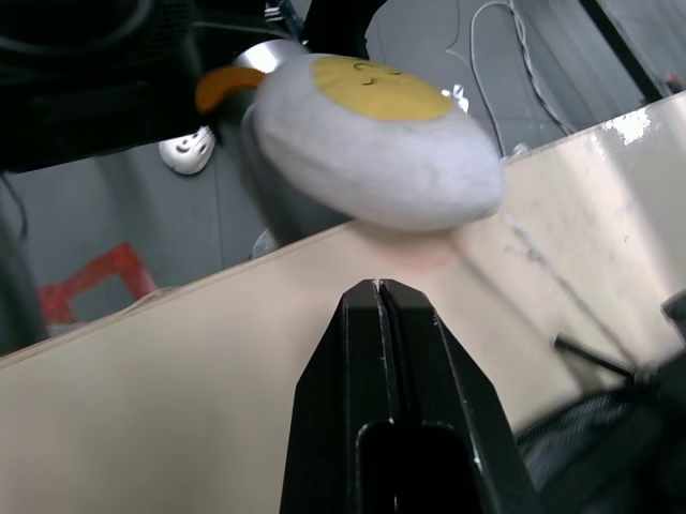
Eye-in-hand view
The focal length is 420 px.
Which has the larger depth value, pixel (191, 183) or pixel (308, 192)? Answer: pixel (191, 183)
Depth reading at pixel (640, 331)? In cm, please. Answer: 16
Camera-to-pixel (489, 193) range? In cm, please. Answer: 14
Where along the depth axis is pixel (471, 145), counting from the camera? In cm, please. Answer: 14
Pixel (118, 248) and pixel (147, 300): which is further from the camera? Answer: pixel (118, 248)
